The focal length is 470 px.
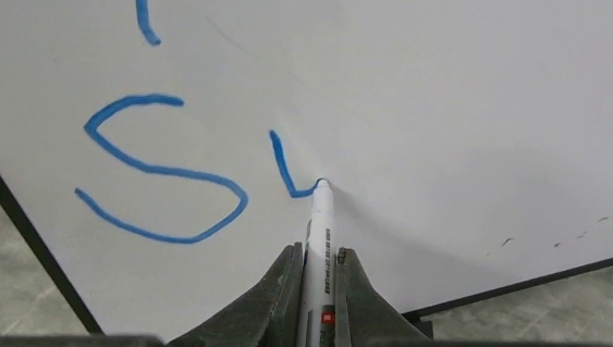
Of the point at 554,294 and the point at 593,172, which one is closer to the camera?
the point at 593,172

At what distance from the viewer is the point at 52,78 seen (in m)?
0.154

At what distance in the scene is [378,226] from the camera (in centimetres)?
20.9

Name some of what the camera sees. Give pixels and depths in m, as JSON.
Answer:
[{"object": "marker", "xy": [318, 223], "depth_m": 0.155}]

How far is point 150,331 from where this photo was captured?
0.220 meters

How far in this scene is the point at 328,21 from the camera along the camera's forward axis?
0.163 metres

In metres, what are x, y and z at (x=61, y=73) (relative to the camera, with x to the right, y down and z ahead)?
(-0.076, -0.031, 0.154)

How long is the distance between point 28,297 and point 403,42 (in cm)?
24.3

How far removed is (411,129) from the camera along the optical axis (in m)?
0.187

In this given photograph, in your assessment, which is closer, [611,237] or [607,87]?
[607,87]

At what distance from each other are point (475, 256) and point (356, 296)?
0.497 feet

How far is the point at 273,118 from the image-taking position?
0.177m

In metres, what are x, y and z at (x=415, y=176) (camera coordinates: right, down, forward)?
(0.046, 0.001, 0.198)

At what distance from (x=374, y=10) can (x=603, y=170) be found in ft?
0.460

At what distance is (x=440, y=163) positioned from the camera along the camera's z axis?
19.7 cm

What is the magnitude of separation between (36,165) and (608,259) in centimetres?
28.1

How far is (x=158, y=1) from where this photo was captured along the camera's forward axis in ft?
0.489

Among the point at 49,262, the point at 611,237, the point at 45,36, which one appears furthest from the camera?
the point at 611,237
